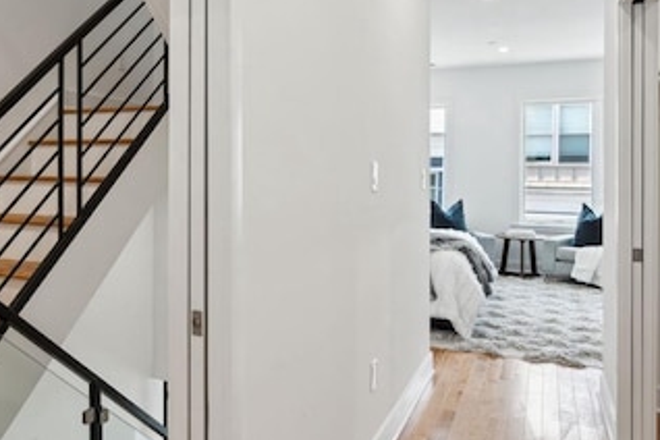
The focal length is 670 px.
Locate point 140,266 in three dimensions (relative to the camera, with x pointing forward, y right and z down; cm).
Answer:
(424, -124, 30)

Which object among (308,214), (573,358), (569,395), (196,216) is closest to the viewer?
(196,216)

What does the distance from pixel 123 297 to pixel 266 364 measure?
2.64 meters

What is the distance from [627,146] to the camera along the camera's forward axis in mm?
3157

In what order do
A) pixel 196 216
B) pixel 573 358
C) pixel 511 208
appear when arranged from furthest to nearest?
pixel 511 208, pixel 573 358, pixel 196 216

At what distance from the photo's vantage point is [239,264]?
152 cm

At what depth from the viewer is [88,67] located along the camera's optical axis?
439 cm

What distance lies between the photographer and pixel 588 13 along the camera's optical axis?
661 centimetres

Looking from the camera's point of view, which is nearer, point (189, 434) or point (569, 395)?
point (189, 434)

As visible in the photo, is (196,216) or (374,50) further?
(374,50)

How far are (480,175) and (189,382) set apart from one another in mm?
8427

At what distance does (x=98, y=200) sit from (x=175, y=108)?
5.51 feet

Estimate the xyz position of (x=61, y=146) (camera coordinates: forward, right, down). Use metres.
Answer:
(3.09, -1.30, -0.36)

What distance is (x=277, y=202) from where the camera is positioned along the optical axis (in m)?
1.74

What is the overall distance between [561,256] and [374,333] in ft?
19.1

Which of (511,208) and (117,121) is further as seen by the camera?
(511,208)

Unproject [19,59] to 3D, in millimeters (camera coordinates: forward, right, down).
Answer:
(3696, -1817, -942)

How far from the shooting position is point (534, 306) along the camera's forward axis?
21.5ft

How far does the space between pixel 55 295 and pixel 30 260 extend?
0.46 metres

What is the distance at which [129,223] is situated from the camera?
329 centimetres

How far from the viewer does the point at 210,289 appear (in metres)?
1.49

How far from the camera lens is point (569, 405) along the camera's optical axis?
382cm

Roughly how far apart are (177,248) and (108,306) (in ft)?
8.73
